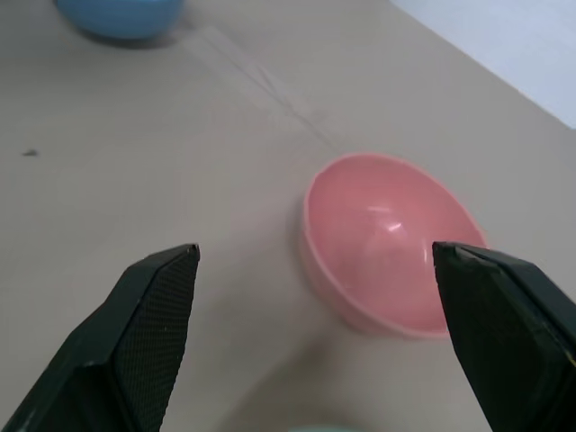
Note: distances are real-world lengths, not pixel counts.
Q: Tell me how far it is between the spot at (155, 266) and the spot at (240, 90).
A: 316 millimetres
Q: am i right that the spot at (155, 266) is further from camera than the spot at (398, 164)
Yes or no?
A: No
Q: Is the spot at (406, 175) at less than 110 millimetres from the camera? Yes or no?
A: No
